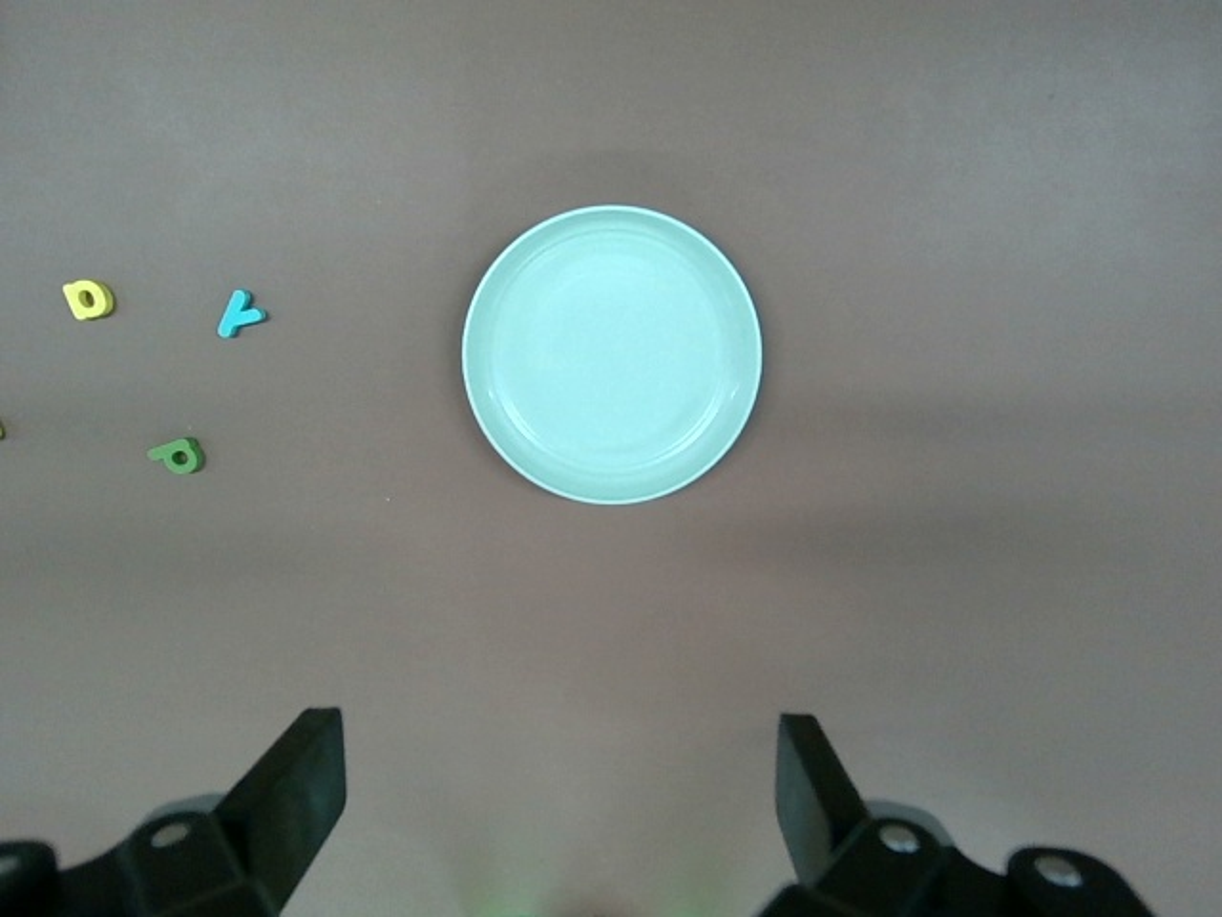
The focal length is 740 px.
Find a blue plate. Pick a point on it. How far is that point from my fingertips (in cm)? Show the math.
Where the fingertips would meet: pixel (567, 730), depth ≈ 16.4 cm
Blue plate: pixel (613, 354), depth ≈ 50.7 cm
Ahead = object depth − fingertip depth = 50.7 − 16.4 = 34.3 cm
Right of the fingertips ≈ 0.9 cm
Down from the fingertips ≈ -13.3 cm
Distance = √(ahead² + right² + down²) = √(34.3² + 0.9² + (-13.3)²) = 36.8 cm
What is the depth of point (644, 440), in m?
0.523
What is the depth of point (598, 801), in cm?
61.4
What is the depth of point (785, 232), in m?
0.490
